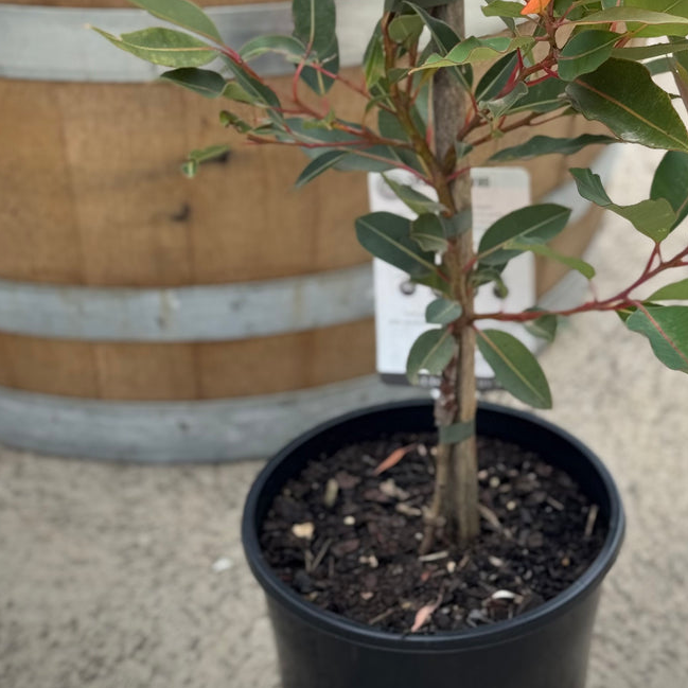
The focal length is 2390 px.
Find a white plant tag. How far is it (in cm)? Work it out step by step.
Pixel: (418, 298)
Edge pixels: (383, 376), (512, 165)
Span in the image = √((512 - 383)² + (376 - 165)²) = 247 px
Real span ≈ 15.3 cm
Depth = focal length × real span / span in the image = 2390 × 15.3 / 247 = 148.0 cm
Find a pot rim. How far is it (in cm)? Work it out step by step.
Pixel: (433, 639)
Edge pixels: (244, 549), (624, 528)
Span in the image = √((624 - 244)² + (549 - 528)²) = 381 px
Real span ≈ 20.7 cm
Depth = focal length × real span / span in the image = 2390 × 20.7 / 381 = 129.9 cm
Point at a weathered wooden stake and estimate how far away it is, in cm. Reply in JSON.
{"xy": [444, 86], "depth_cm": 127.6}
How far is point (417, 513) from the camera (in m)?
1.423
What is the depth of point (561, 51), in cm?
112.2
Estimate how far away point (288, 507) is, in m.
1.398
